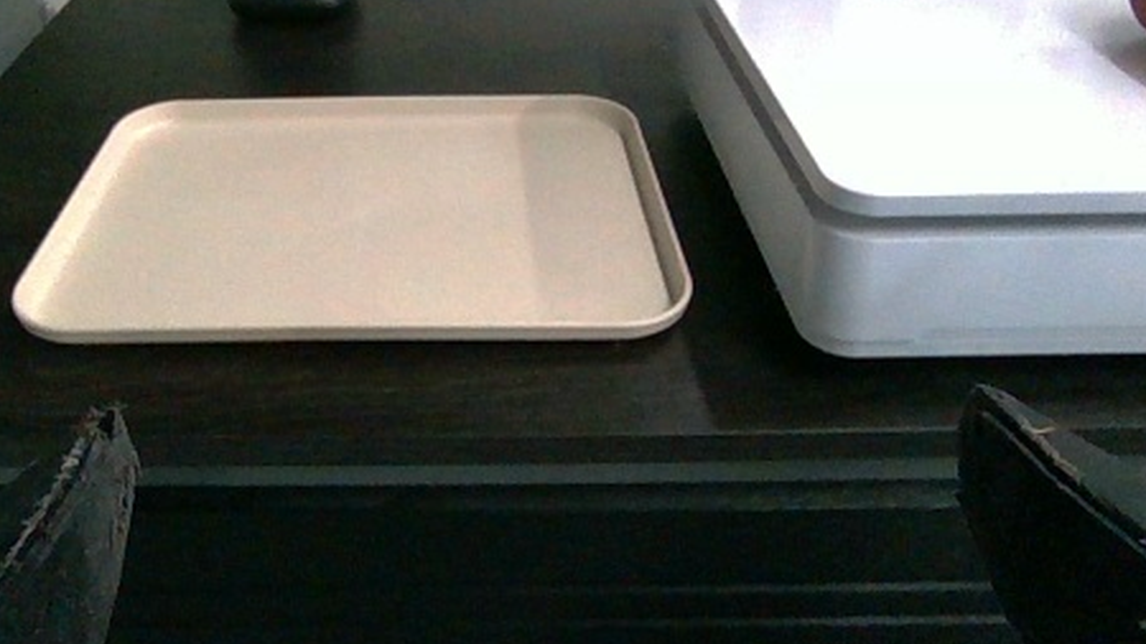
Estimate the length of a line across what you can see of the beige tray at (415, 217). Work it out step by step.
Real size ≈ 29.7 cm
Edges: (53, 221), (665, 215)
Size in the image = √((665 - 53)² + (221 - 215)²) = 612 px
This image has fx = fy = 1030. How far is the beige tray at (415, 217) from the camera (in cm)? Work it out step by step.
Distance from the camera = focal length × real size / size in the image = 1030 × 29.7 / 612 = 50.0 cm
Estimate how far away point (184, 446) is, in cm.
39.3
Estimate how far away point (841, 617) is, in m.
0.429
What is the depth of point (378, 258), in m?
0.487
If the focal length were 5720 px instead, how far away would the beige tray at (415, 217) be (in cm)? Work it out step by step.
Distance from the camera = focal length × real size / size in the image = 5720 × 29.7 / 612 = 277.6 cm
